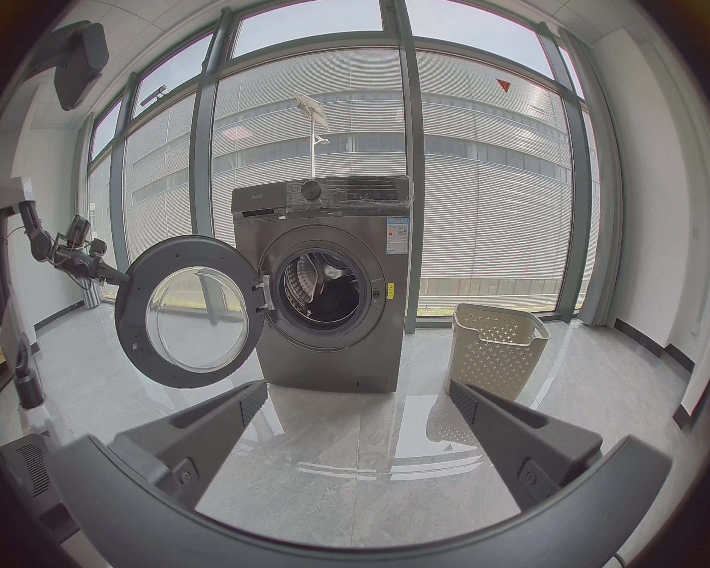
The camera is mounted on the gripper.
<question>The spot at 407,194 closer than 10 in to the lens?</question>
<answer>No</answer>
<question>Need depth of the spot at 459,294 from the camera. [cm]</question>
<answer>127.5 cm</answer>
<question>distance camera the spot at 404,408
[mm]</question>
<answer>686 mm</answer>
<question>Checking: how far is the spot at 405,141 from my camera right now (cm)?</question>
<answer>101.3 cm</answer>
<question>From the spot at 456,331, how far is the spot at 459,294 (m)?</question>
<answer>0.714 m</answer>
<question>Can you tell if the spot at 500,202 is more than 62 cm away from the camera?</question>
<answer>Yes</answer>
